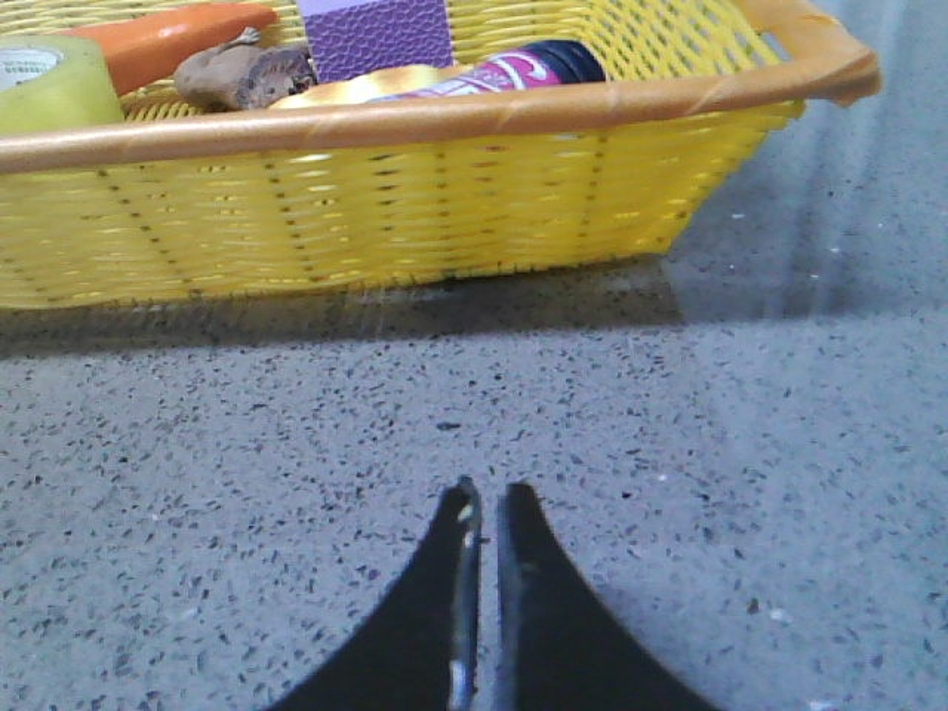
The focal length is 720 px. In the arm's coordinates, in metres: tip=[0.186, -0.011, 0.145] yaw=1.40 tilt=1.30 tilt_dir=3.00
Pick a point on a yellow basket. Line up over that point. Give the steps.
Yellow basket: pixel (372, 209)
Going straight down, the gripper lands at: (505, 667)
Gap right in the image ~ -0.027 m
Gap up in the image ~ 0.101 m
Image right, in the arm's axes = (cos(yaw), sin(yaw)) = (cos(1.40), sin(1.40)) = (0.170, 0.985)
Image up, in the arm's axes = (-sin(yaw), cos(yaw)) = (-0.985, 0.170)
Move = gap right * image right + gap up * image up = -0.027 * (0.170, 0.985) + 0.101 * (-0.985, 0.170) = (-0.104, -0.009) m
New position = tip + move = (0.186, -0.011) + (-0.104, -0.009) = (0.082, -0.020) m
Length of the move = sqrt((-0.104)**2 + (-0.009)**2) = 0.104 m
Lined up already (within 0.02 m)? 0.104 >= 0.02, so no
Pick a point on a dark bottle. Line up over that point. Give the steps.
Dark bottle: pixel (519, 67)
Going straight down, the gripper lands at: (505, 667)
Gap right in the image ~ 0.017 m
Gap up in the image ~ 0.163 m
Image right, in the arm's axes = (cos(yaw), sin(yaw)) = (cos(1.40), sin(1.40)) = (0.170, 0.985)
Image up, in the arm's axes = (-sin(yaw), cos(yaw)) = (-0.985, 0.170)
Move = gap right * image right + gap up * image up = 0.017 * (0.170, 0.985) + 0.163 * (-0.985, 0.170) = (-0.158, 0.044) m
New position = tip + move = (0.186, -0.011) + (-0.158, 0.044) = (0.028, 0.033) m
Length of the move = sqrt((-0.158)**2 + 0.044**2) = 0.164 m
Lined up already (within 0.02 m)? 0.164 >= 0.02, so no
